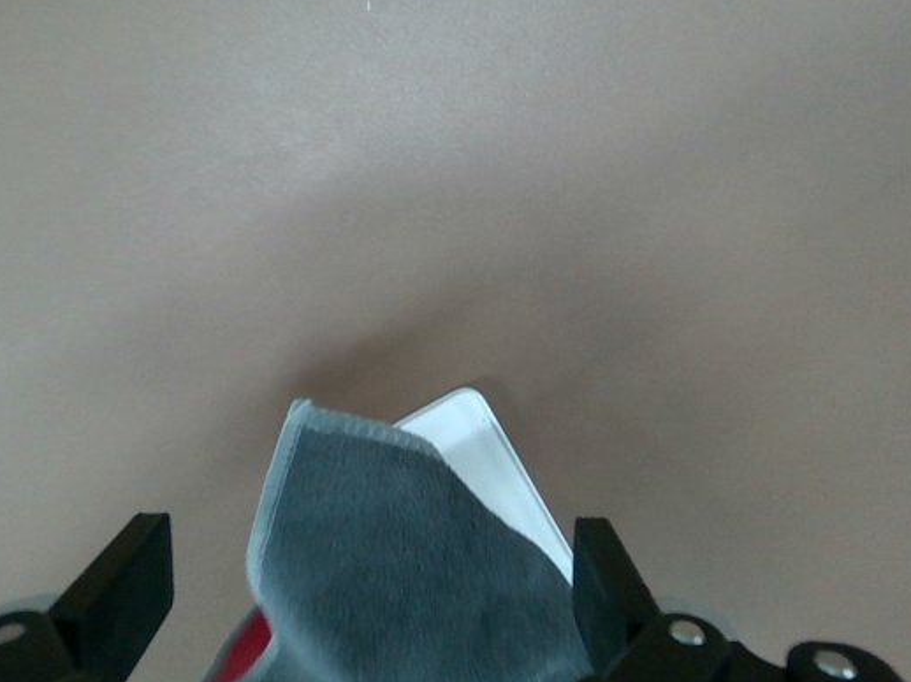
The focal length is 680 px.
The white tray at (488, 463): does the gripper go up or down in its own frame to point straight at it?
Down.

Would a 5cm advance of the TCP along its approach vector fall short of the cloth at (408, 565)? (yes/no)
No.

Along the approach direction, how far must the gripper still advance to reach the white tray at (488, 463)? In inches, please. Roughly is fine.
6in.

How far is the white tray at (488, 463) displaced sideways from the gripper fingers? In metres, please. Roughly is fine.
Right: 0.04m.

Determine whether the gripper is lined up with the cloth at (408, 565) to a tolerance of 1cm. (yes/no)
No.

